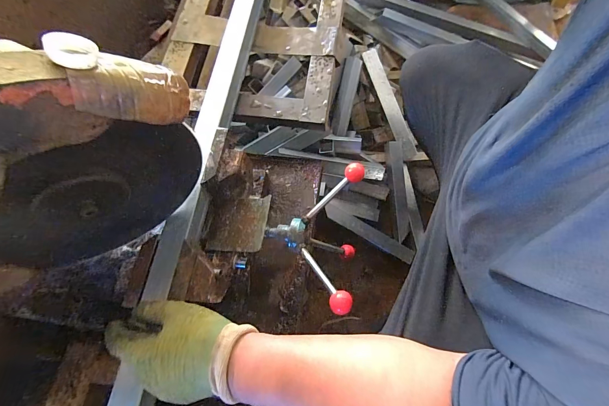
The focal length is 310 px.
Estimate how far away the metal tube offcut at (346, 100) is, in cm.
97.3
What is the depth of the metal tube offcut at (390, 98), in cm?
96.6
